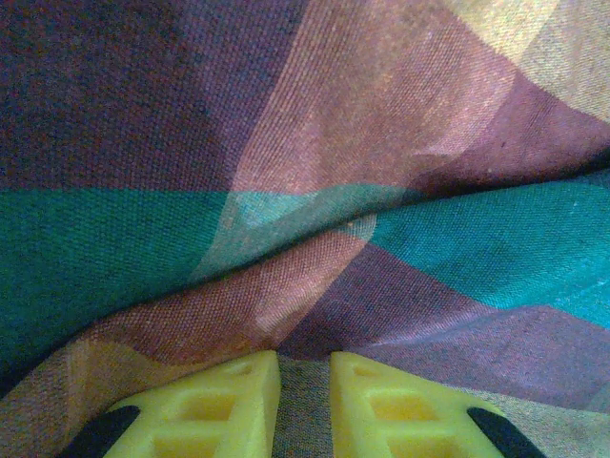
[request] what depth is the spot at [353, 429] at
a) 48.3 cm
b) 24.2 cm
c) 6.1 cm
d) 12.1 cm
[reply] c)
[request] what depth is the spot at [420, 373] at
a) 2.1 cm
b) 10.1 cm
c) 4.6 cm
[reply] b)
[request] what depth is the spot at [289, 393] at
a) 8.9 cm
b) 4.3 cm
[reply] a)
